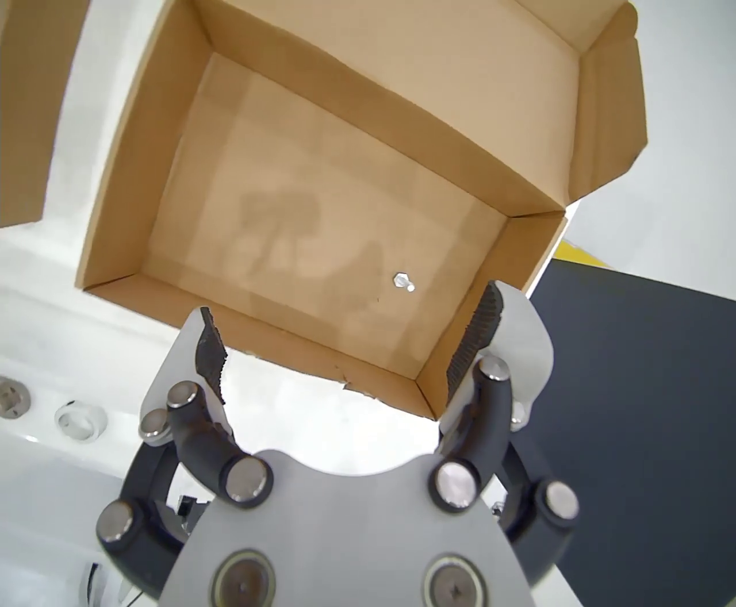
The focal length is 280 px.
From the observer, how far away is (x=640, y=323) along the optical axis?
653 millimetres

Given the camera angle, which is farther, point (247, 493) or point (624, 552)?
point (624, 552)

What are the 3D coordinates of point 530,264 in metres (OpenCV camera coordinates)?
(0.150, -0.026, 0.227)

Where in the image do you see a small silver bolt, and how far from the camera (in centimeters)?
[404,282], 27.8 centimeters

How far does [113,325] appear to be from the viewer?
0.266 m

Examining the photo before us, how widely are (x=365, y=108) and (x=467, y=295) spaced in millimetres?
199

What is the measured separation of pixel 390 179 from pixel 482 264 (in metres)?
0.129

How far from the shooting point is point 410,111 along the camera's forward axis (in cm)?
18.8

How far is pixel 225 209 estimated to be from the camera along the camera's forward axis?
0.817ft

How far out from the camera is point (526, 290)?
22.5 centimetres

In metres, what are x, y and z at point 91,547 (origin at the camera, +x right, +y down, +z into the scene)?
(-0.246, 0.238, 0.235)

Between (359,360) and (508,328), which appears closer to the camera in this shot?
(508,328)

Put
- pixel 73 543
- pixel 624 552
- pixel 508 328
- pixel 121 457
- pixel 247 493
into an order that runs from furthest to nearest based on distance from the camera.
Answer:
1. pixel 624 552
2. pixel 121 457
3. pixel 73 543
4. pixel 508 328
5. pixel 247 493

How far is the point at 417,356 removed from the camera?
305 mm

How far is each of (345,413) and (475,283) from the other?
21.0 cm

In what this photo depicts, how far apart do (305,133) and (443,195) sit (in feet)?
0.452

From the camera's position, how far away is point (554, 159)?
0.707 feet

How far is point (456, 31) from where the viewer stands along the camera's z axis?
0.681 feet
